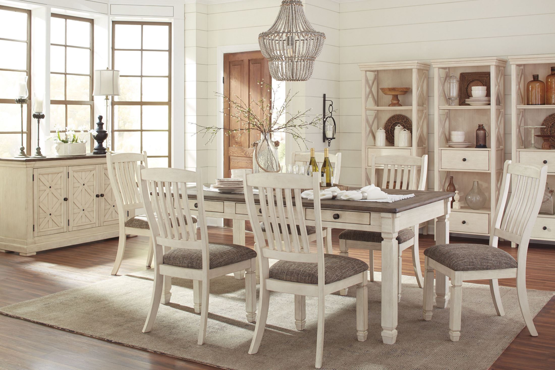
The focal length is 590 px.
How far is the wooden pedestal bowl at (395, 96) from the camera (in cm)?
637.5
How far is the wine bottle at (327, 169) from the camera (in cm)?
389.3
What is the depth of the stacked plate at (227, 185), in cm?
385.2
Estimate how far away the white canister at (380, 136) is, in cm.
645.3
